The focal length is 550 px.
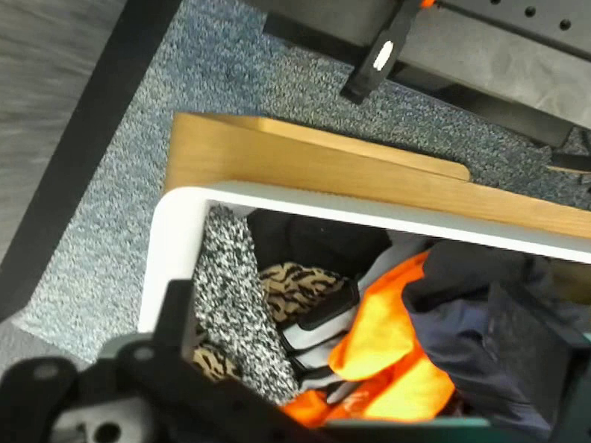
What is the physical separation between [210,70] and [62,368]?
3.962 feet

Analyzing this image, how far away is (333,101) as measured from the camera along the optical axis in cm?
123.6

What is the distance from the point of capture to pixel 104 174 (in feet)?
4.25

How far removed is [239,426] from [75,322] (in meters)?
1.41

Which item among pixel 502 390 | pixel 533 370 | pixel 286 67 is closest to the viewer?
pixel 533 370

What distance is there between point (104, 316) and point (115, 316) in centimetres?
3.0

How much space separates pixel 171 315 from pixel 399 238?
0.35m

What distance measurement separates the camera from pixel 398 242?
18.23 inches

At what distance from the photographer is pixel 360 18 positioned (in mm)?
423

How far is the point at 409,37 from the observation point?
424 mm

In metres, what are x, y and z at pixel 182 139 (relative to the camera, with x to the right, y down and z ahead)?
(-0.113, -0.082, 0.536)

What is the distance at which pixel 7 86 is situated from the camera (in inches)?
28.20

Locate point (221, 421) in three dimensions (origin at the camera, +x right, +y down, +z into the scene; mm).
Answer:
(-12, 32, 86)

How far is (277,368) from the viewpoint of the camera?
0.49m

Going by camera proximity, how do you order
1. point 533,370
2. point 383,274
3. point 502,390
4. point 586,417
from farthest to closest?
1. point 383,274
2. point 502,390
3. point 533,370
4. point 586,417

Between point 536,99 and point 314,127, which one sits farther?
point 314,127

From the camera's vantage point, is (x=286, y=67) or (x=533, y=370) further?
(x=286, y=67)

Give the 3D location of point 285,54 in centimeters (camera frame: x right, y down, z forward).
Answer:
(-2.4, -37.2, 122.6)

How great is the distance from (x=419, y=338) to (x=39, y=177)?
84.3 cm

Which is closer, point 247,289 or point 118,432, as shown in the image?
point 118,432

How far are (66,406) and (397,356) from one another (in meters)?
0.36

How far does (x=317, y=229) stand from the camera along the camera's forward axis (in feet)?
1.56

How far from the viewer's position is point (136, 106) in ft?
4.14
